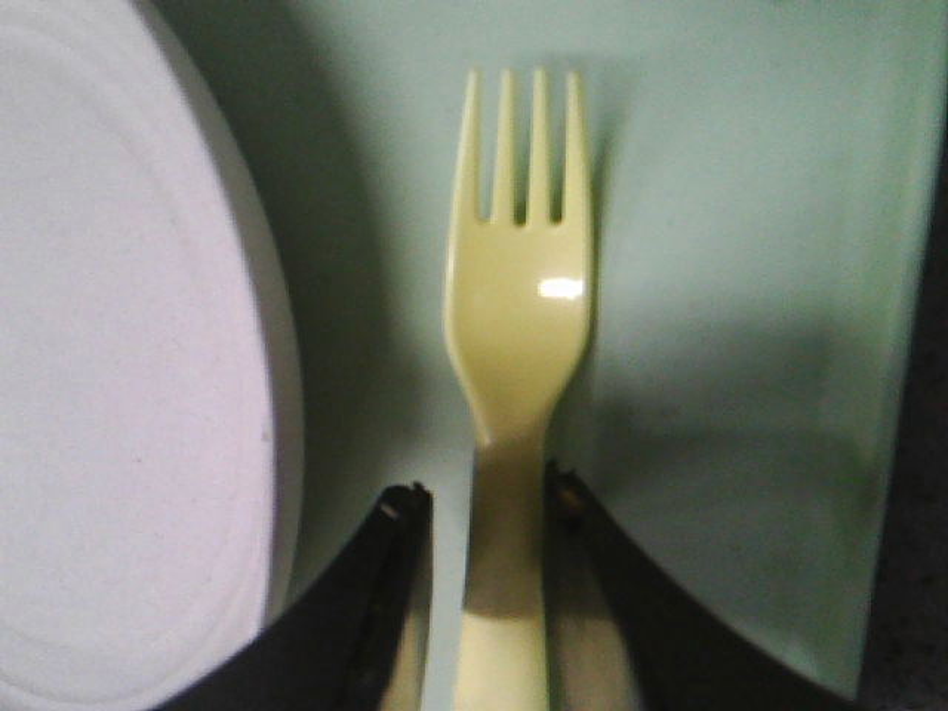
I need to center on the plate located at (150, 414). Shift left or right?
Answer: Left
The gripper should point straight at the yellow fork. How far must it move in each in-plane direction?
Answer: Right: 0.5 centimetres, up: 3.3 centimetres
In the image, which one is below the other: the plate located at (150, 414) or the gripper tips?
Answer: The gripper tips
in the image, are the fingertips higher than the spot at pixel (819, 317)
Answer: No
